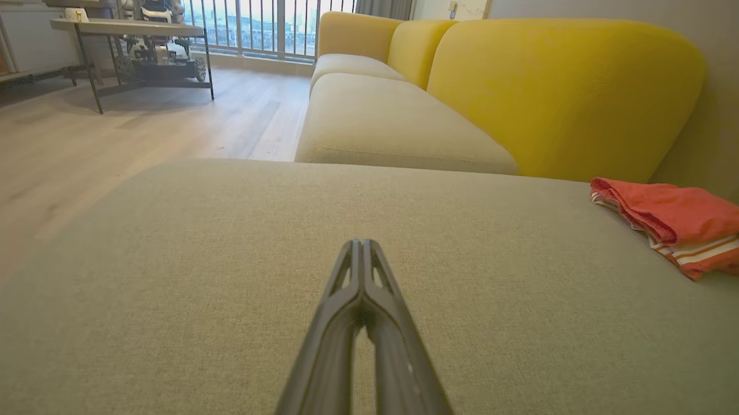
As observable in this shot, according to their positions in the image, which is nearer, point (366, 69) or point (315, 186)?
point (315, 186)

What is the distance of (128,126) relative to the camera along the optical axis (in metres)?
1.530

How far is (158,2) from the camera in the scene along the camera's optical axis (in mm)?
2227

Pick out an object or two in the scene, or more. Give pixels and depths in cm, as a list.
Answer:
- garment [681, 228]: 34.7 cm
- table [132, 29]: 158.6 cm
- balcony railing [261, 18]: 348.0 cm

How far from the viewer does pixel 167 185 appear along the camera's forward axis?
1.245 ft

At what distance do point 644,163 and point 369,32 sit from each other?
2.483 meters

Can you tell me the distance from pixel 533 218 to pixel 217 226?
1.259ft

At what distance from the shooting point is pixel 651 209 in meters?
0.393

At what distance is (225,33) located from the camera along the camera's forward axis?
11.491ft

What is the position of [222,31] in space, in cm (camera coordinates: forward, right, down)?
(348.8, -170.0, -205.4)

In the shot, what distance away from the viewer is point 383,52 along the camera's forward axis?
2.724m

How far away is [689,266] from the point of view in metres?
0.334

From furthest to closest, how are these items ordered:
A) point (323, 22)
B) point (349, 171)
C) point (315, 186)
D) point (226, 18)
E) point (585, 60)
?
point (226, 18)
point (323, 22)
point (585, 60)
point (349, 171)
point (315, 186)

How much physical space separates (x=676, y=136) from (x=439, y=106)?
0.670m

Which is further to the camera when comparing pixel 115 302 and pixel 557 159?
pixel 557 159

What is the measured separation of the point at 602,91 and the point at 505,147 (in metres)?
0.279

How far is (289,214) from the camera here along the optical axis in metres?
0.339

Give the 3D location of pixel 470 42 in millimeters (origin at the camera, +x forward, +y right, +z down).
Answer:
(1224, 398, -652)
